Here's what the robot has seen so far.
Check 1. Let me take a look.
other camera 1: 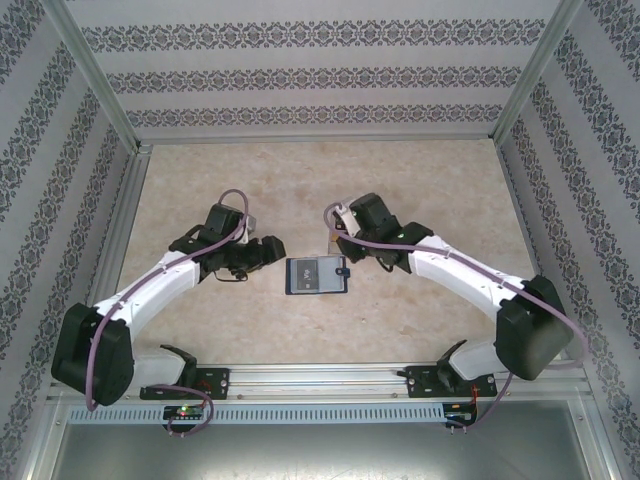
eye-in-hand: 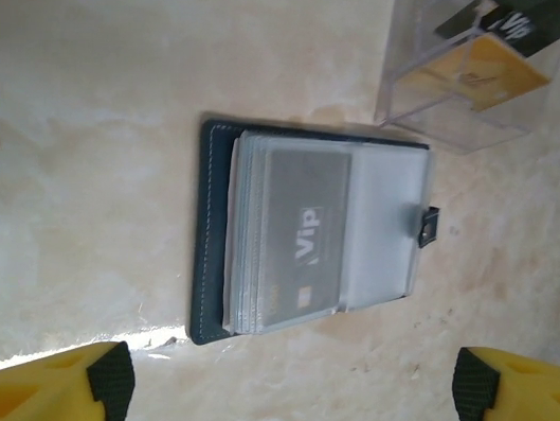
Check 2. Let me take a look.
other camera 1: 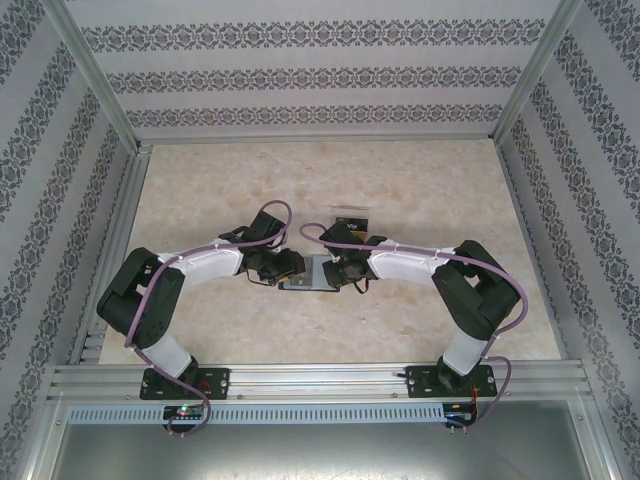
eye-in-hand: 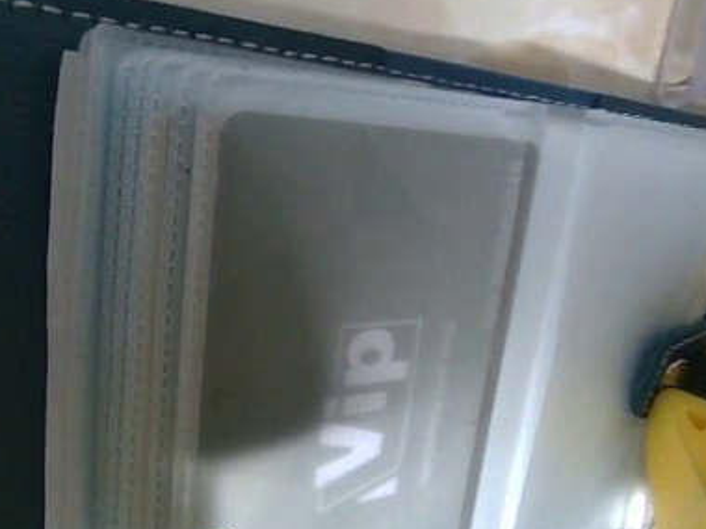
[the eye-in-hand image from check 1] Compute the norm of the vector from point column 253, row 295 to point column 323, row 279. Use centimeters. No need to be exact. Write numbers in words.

four centimetres

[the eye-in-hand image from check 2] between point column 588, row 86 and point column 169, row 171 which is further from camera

point column 588, row 86

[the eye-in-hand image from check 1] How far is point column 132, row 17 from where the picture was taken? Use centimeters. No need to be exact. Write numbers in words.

sixteen centimetres

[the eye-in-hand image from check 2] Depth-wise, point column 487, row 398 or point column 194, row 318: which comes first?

point column 194, row 318

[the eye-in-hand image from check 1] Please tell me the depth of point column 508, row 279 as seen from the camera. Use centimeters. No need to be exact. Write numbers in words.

forty centimetres

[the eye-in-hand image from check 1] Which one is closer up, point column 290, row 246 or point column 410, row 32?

point column 290, row 246

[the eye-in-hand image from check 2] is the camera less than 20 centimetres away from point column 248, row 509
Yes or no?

yes

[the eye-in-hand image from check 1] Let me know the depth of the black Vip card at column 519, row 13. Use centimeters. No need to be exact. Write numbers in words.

twenty-three centimetres

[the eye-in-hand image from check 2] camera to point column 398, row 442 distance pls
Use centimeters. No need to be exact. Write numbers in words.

twelve centimetres

